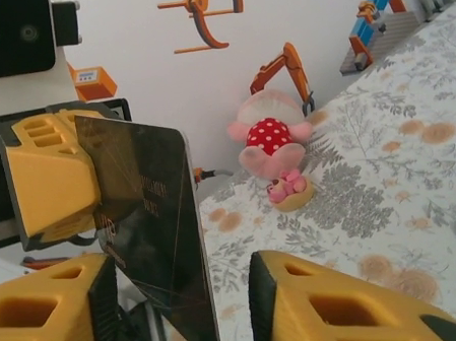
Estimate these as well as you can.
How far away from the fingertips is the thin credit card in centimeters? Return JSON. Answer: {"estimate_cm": 1.8}
